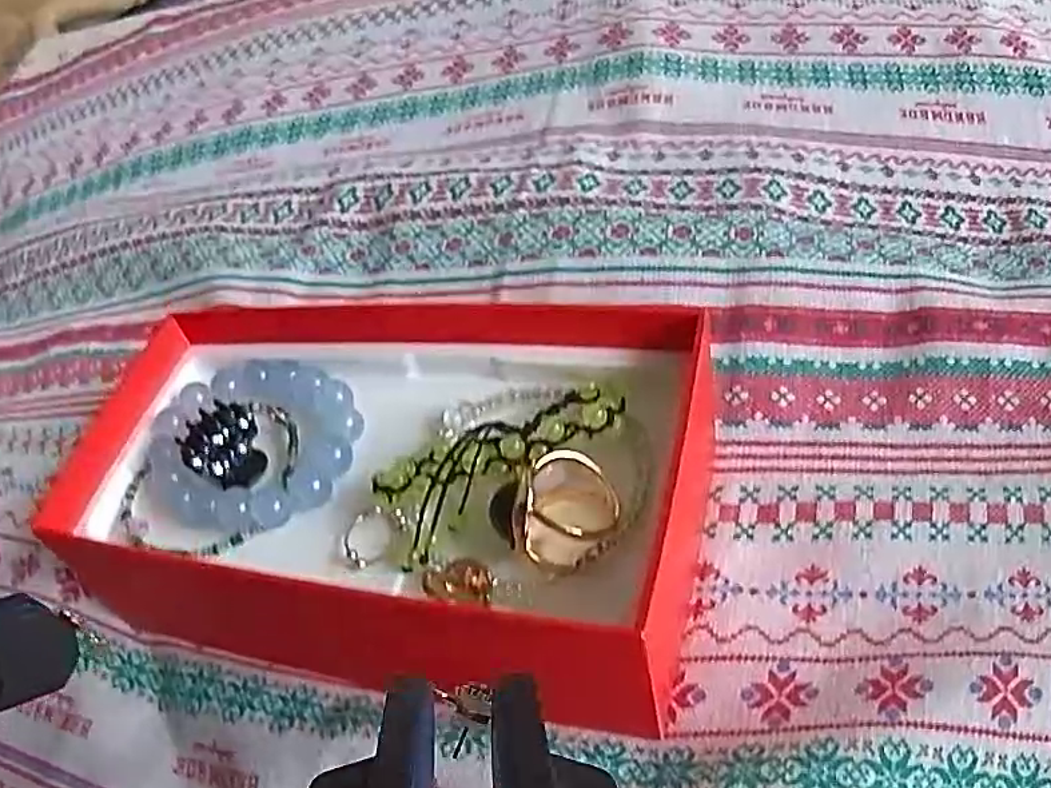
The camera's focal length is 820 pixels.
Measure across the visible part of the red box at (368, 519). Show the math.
Real size ~ 11.0 cm
Edges: (342, 680), (404, 303)
Size in pixels = sqrt((404 - 342)**2 + (680 - 303)**2) = 382 px
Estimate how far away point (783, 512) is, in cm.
22.3
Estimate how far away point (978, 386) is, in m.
0.218
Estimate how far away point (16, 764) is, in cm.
23.7
